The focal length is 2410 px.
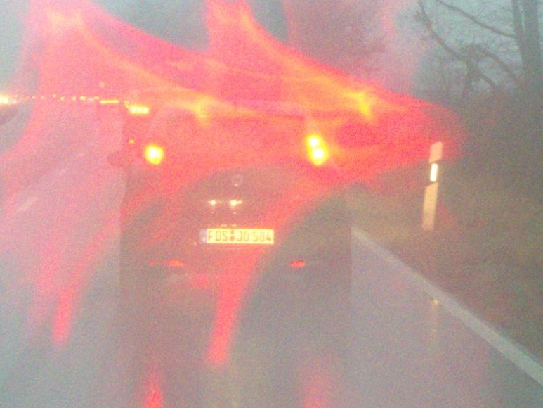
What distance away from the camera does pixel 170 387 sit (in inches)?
634

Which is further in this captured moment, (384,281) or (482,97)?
(482,97)

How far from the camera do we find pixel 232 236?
16.1 metres

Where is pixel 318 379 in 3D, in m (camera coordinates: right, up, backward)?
(0.32, -1.17, -16.25)

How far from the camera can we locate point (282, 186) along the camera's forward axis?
16.2m

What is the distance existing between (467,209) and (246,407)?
943 centimetres

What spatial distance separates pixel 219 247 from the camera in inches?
635

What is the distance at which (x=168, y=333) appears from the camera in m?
16.2

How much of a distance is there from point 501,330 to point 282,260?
164 centimetres

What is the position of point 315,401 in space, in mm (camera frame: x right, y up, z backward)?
(296, -1312, -16217)

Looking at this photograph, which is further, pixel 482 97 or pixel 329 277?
pixel 482 97

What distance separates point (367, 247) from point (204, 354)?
131 centimetres

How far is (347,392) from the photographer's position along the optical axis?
53.3 ft

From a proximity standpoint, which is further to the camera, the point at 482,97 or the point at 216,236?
the point at 482,97

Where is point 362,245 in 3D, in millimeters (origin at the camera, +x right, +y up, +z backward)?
(614, -272, -16183)

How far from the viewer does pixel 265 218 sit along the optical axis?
16.2 m

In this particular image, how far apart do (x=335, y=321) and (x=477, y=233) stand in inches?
362

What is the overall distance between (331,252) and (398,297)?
1.79 feet

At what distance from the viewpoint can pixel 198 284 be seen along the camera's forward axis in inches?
638

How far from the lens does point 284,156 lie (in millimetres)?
16246

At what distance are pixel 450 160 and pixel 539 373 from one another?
38.7 ft
